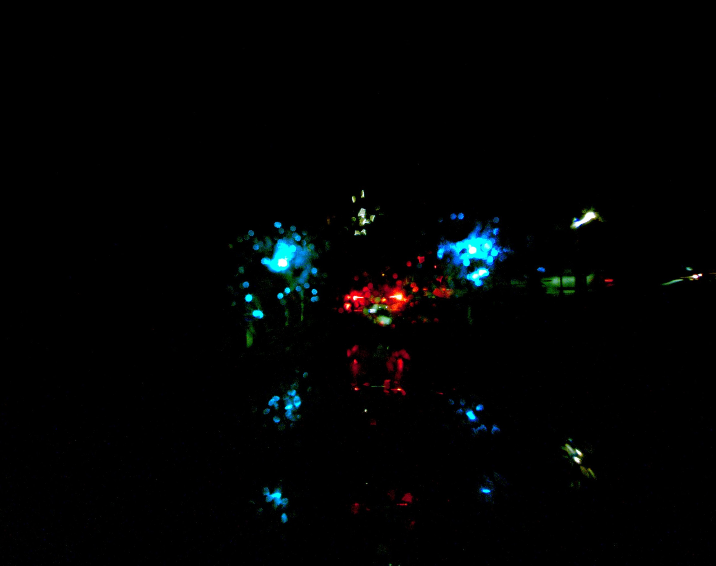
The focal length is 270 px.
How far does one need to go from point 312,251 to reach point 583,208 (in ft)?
80.0

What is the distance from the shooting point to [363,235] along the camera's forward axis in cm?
3069

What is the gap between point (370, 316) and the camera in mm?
8406

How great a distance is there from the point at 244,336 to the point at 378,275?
23822 mm

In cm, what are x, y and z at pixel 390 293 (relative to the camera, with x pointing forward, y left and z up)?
(842, -87, -39)

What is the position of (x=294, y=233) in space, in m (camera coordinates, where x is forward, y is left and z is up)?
(31.56, 8.13, 5.58)

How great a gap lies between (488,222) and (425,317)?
213 inches

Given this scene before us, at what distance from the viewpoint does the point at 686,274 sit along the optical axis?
104 feet

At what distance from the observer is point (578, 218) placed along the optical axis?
15.4 meters

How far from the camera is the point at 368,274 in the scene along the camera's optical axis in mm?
30825

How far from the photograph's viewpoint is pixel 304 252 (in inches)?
1238

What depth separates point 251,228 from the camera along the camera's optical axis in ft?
71.3

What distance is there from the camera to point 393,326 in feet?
28.7

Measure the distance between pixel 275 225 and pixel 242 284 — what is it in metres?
14.4

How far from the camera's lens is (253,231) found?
72.2 ft

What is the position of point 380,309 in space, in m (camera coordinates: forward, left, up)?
(8.36, -0.55, -0.87)
